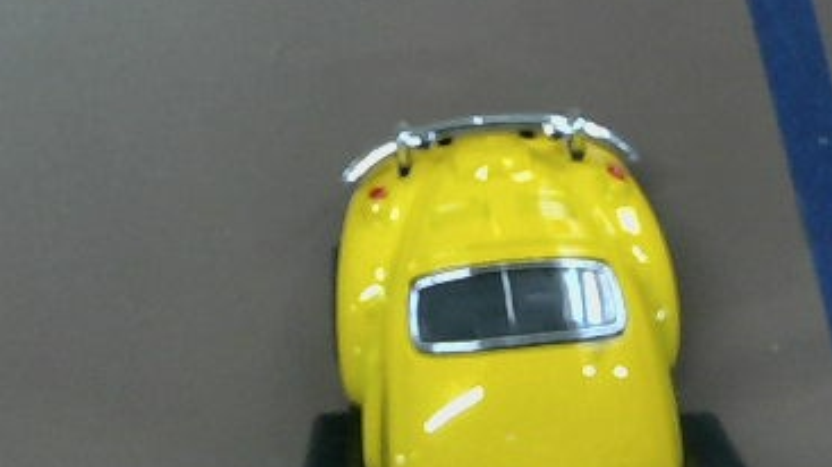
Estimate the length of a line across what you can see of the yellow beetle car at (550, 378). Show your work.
True size ≈ 4.3 cm
Endpoints: (345, 385), (669, 374)
Apparent size = sqrt((669 - 345)^2 + (385 - 374)^2) = 324 px
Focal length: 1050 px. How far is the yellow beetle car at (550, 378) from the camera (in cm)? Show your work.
Distance = focal length * true size / apparent size = 1050 * 4.3 / 324 = 13.9 cm
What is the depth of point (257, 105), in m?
0.16
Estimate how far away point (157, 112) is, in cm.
16.1
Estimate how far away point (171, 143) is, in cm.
16.1
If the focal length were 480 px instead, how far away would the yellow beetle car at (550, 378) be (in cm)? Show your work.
Distance = focal length * true size / apparent size = 480 * 4.3 / 324 = 6.4 cm
